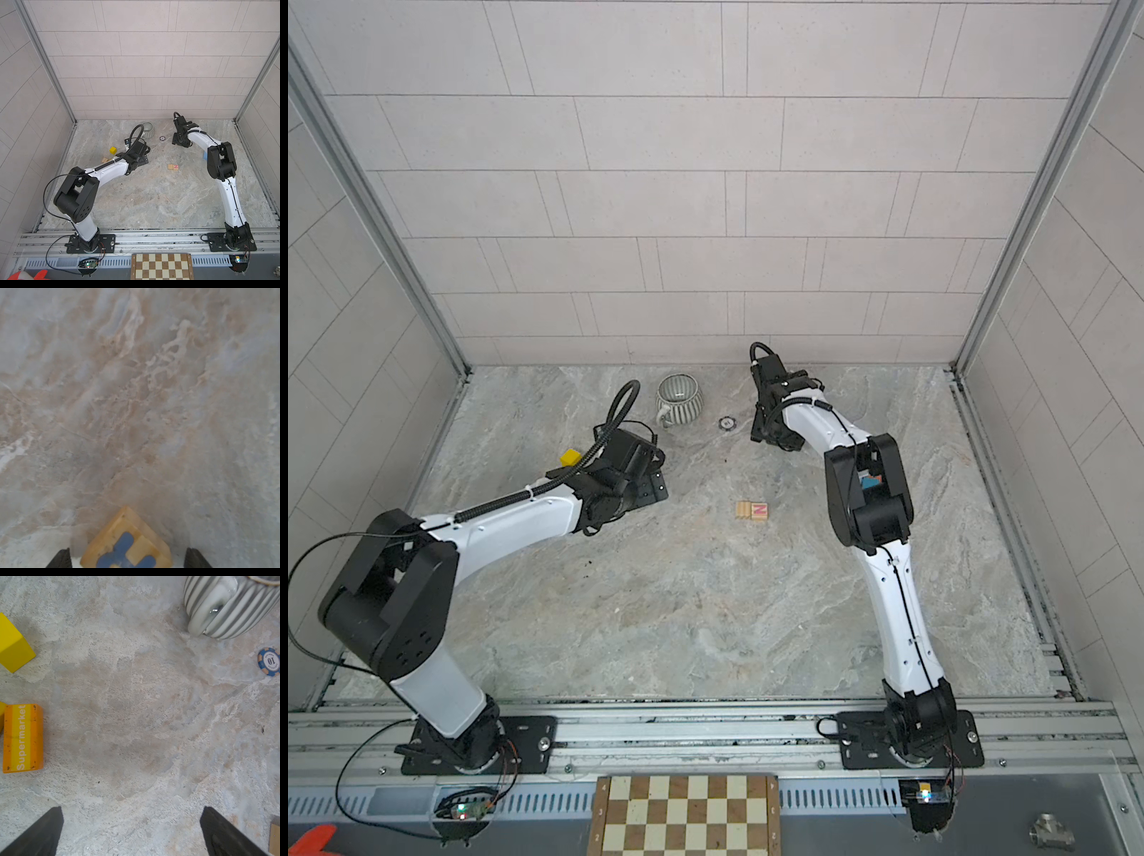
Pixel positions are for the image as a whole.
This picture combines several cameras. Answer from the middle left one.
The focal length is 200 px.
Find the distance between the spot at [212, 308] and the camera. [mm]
98
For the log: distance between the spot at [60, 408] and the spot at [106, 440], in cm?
3
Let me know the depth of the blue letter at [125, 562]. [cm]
8
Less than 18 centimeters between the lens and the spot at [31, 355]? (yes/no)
yes
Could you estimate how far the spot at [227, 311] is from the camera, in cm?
10
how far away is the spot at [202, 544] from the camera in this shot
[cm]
10
